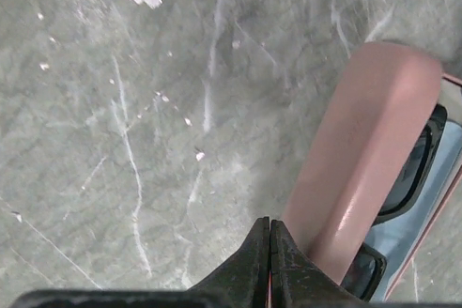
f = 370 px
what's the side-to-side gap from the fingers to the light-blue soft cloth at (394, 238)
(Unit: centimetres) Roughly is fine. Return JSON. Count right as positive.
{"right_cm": 7}
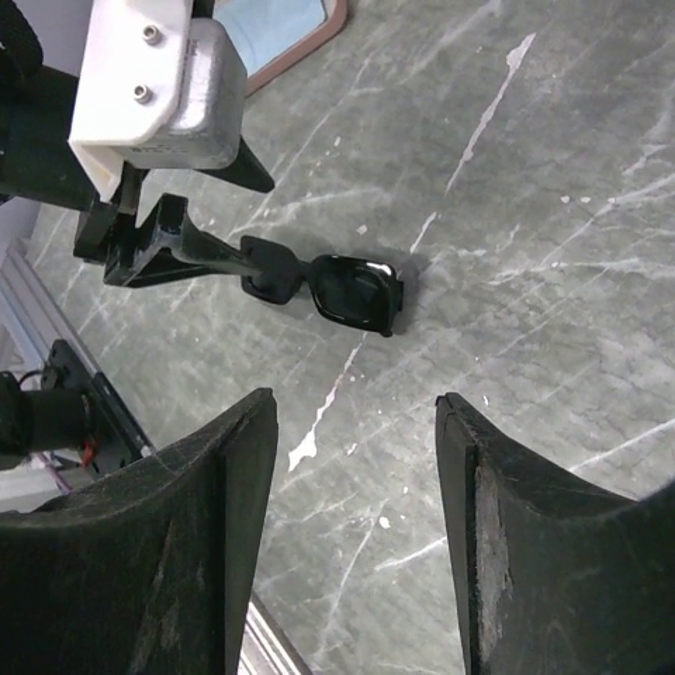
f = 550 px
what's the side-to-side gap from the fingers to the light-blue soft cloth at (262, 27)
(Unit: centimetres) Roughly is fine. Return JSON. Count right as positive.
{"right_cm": -9}
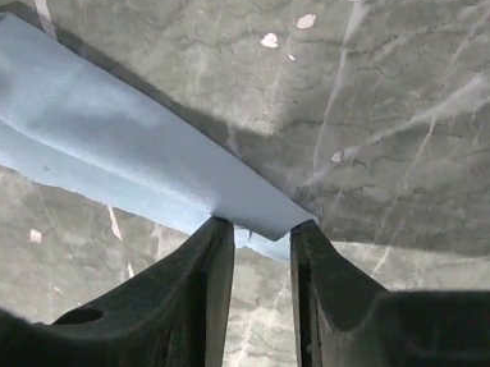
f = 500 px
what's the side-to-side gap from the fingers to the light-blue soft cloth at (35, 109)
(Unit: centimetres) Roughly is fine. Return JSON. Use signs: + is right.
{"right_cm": -7}
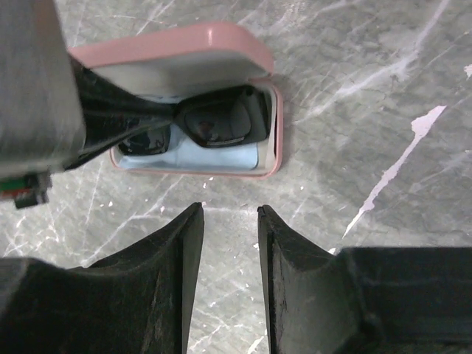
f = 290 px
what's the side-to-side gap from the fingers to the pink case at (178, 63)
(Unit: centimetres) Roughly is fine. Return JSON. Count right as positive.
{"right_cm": -3}
